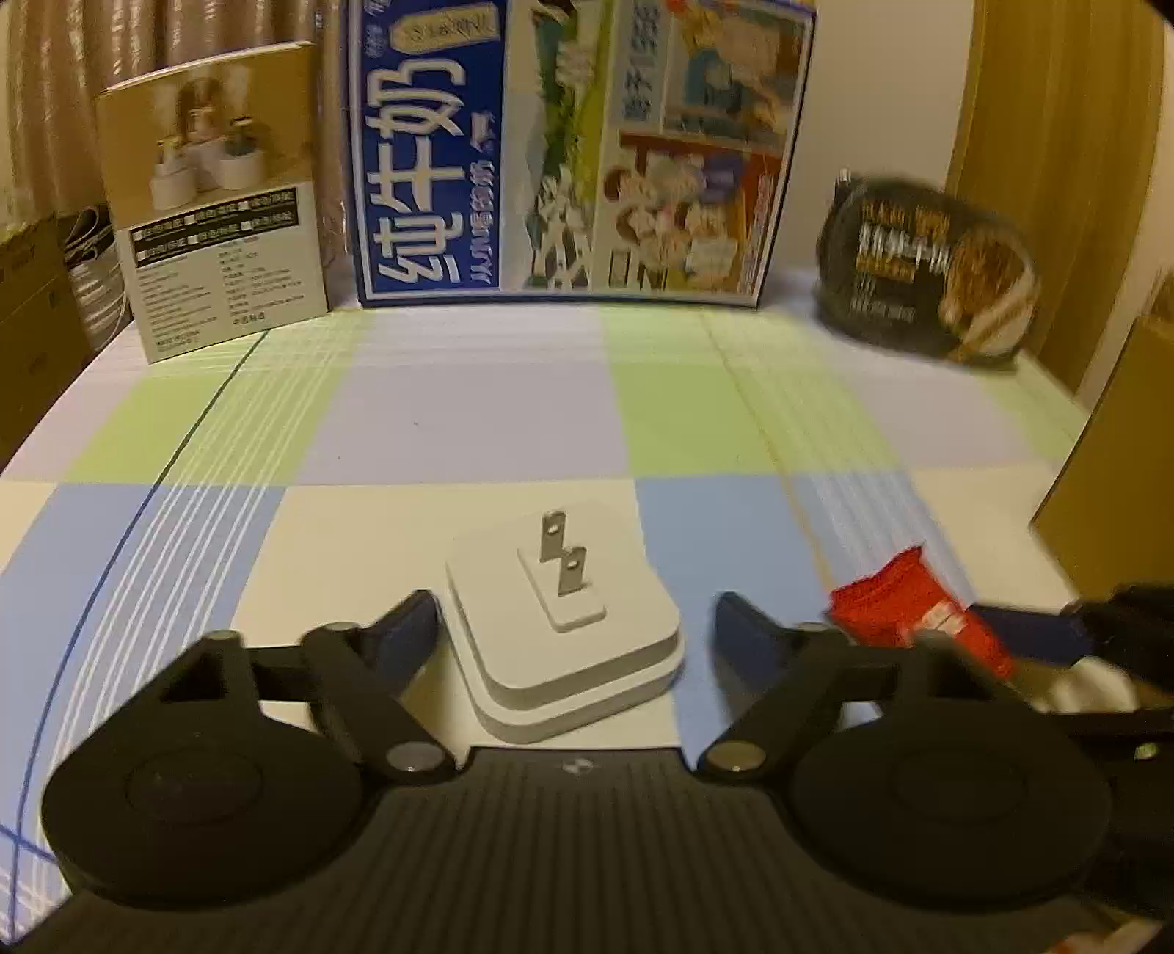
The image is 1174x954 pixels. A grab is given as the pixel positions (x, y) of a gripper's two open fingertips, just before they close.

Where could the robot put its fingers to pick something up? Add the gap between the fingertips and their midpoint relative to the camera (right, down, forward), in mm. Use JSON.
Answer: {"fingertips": [[418, 672], [667, 580]], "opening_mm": 81, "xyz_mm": [-8, 46, 154]}

